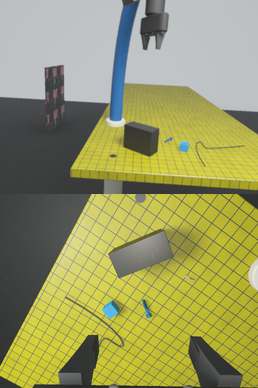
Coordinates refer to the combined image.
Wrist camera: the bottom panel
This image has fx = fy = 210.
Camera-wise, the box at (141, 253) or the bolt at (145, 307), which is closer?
the box
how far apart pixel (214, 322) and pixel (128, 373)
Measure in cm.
26.6 cm
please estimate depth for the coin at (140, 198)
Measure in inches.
16.9 in
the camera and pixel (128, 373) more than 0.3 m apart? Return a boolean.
true
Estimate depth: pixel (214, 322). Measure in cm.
50.8 cm
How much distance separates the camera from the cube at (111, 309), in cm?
48.3 cm
